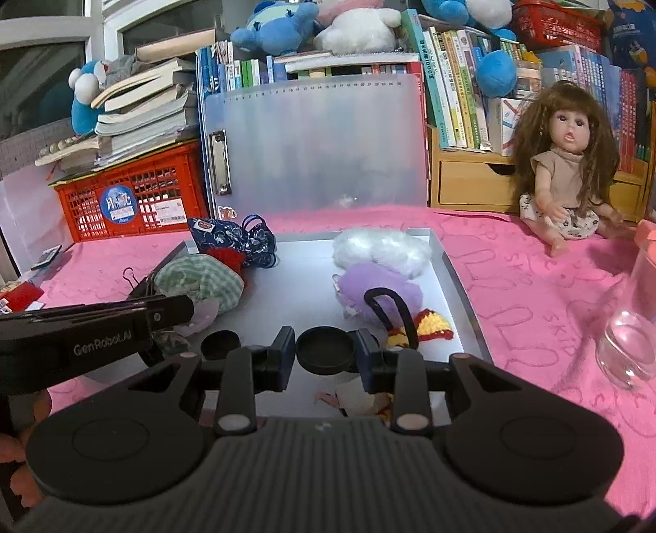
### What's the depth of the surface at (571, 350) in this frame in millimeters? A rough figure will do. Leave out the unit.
186

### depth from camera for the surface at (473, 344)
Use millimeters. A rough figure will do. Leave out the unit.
190

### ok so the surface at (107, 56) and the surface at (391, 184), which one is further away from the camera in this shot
surface at (107, 56)

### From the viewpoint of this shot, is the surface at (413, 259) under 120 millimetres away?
no

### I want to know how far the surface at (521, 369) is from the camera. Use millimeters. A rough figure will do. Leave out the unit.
184

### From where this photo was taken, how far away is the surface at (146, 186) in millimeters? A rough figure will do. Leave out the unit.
461

